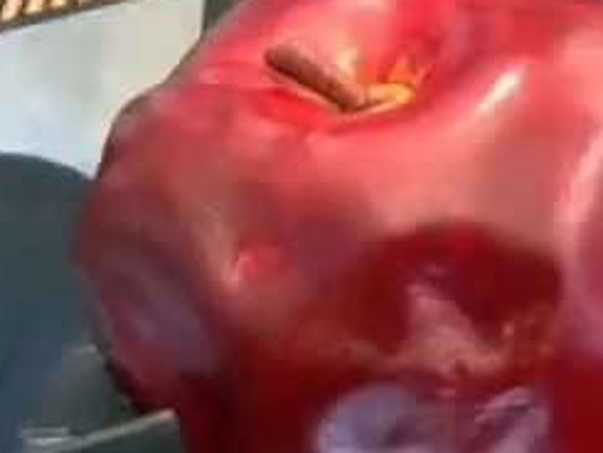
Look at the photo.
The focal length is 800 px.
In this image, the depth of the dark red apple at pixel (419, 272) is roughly 7.5 centimetres.
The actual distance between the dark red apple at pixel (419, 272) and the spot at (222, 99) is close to 3.0 centimetres.
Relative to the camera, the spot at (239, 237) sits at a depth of 8.1 centimetres.
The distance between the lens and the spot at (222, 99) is 9.0 centimetres.
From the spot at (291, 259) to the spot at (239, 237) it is 0.6 centimetres.
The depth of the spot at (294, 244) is 7.8 centimetres.
